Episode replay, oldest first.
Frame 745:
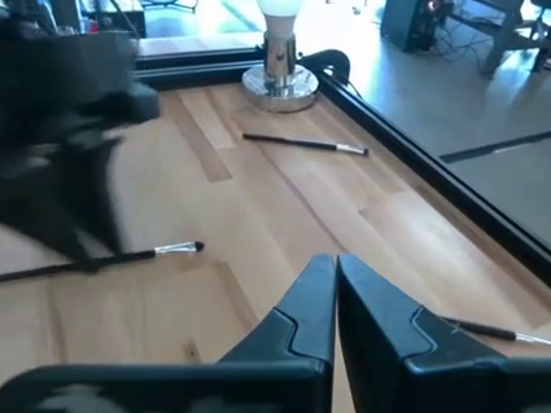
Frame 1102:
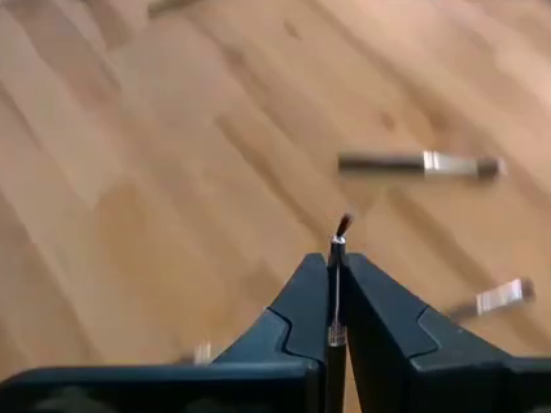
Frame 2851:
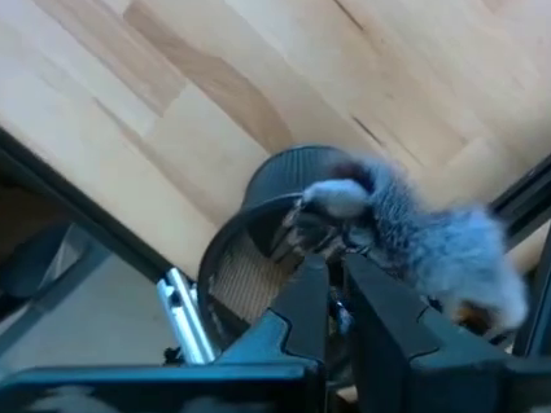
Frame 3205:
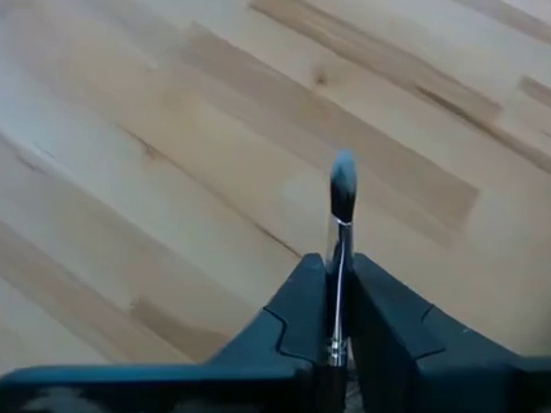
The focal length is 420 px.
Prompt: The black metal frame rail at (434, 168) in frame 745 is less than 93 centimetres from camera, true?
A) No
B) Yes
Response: B

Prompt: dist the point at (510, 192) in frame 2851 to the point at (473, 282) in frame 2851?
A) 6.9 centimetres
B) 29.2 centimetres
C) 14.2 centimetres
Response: C

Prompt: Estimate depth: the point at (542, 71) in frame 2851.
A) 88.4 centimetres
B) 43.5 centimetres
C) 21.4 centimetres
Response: C

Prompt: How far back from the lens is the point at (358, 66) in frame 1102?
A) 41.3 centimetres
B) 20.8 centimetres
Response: A

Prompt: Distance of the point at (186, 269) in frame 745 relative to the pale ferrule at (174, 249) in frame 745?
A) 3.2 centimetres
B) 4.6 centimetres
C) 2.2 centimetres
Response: C

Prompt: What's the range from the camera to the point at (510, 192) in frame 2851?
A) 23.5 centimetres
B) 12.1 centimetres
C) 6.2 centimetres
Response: A

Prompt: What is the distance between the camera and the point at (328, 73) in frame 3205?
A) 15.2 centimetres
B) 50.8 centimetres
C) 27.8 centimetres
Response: C

